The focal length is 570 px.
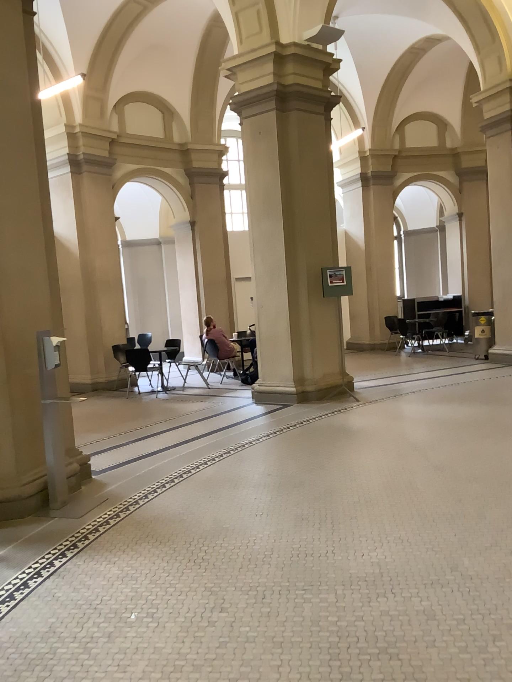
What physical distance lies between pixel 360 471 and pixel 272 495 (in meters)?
0.80

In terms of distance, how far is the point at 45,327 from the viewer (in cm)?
443

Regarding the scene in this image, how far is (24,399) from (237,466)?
184cm

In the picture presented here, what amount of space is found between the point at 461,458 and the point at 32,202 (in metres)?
3.99

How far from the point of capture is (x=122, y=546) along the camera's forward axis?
3477 millimetres

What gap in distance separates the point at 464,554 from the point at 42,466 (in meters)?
3.00

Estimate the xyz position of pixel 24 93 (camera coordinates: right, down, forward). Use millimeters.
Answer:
(-1807, -1907, 4402)

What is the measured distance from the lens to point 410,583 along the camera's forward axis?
9.18 feet

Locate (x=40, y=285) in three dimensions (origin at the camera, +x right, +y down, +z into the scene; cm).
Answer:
(-170, -42, 445)

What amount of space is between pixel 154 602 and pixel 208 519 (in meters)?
1.03

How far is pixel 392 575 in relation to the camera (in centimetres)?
289

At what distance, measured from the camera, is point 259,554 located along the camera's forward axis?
10.6 feet

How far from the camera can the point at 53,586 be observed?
9.99 ft

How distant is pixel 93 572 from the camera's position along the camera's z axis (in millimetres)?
3158

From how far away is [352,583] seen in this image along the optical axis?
2.84m

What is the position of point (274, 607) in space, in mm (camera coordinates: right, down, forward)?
(83, 1268, 2680)

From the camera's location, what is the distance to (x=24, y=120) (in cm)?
436
